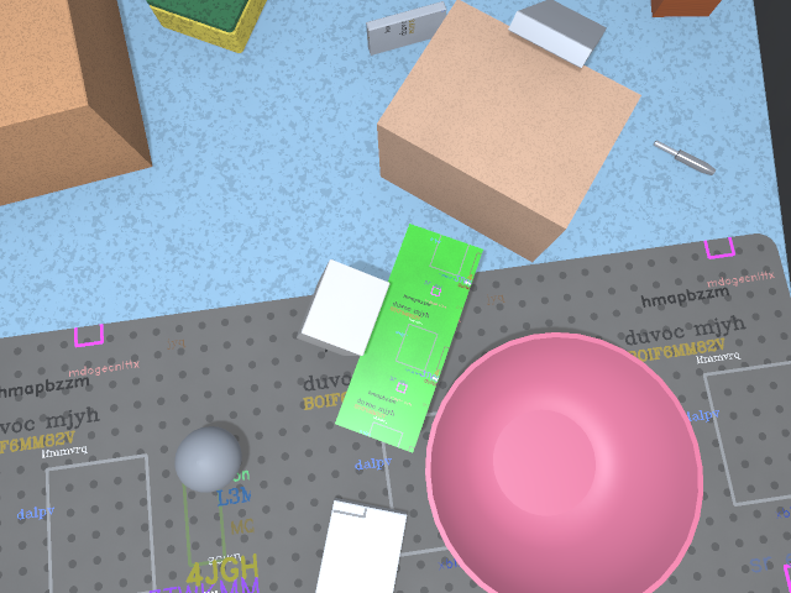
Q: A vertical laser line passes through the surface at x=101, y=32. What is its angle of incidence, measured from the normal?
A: About 90°.
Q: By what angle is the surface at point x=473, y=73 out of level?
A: About 0°.
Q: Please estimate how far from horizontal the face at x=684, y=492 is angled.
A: About 66°.
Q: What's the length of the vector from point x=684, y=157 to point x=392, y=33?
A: About 0.226 m.
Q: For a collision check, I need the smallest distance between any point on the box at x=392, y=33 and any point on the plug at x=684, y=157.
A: About 0.175 m.
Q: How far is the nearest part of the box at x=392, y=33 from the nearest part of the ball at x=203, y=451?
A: About 0.286 m.
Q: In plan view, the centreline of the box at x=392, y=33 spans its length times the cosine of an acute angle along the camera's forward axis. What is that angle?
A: About 73°.
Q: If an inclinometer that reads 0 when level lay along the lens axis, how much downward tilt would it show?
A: About 80°.
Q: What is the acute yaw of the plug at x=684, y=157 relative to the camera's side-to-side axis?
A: About 30°.
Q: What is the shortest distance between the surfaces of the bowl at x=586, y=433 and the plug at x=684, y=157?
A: About 0.161 m.
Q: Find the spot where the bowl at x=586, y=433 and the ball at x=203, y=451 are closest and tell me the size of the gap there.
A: About 0.117 m.
